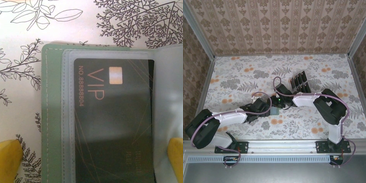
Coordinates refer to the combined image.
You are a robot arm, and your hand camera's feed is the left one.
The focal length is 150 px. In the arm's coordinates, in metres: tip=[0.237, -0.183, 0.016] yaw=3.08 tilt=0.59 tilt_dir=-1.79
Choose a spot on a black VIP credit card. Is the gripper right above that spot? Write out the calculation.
Black VIP credit card: at (113, 121)
Where the gripper would land: (94, 145)
Gap right in the picture ~ 0.012 m
Gap up in the picture ~ 0.015 m
Picture right, in the arm's axes = (cos(yaw), sin(yaw)) = (cos(3.08), sin(3.08)) = (-0.998, 0.062)
Picture up, in the arm's axes = (-sin(yaw), cos(yaw)) = (-0.062, -0.998)
Move = gap right * picture right + gap up * picture up = 0.012 * (-0.998, 0.062) + 0.015 * (-0.062, -0.998) = (-0.013, -0.014) m
Goal = tip + move = (0.237, -0.183) + (-0.013, -0.014) = (0.224, -0.197) m
Length of the move = sqrt((-0.013)**2 + (-0.014)**2) = 0.019 m
Lined up (within 0.02 m)? 0.019 < 0.02, so yes
